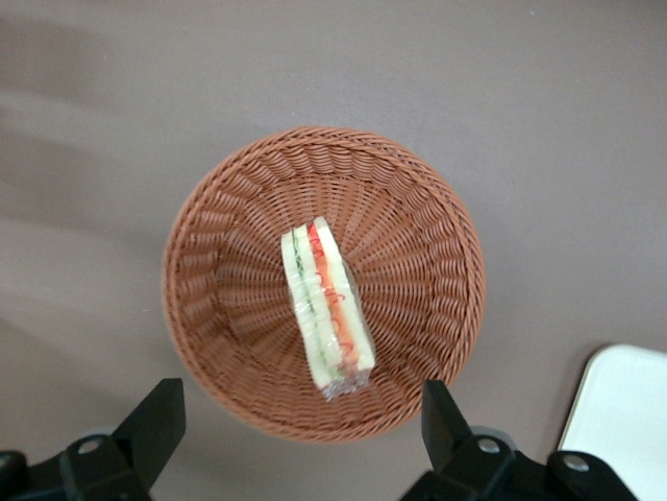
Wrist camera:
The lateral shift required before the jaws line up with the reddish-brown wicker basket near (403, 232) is eight centimetres right.
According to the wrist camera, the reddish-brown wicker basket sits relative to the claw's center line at four centimetres up.
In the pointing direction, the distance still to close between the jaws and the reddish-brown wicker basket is twenty-four centimetres.
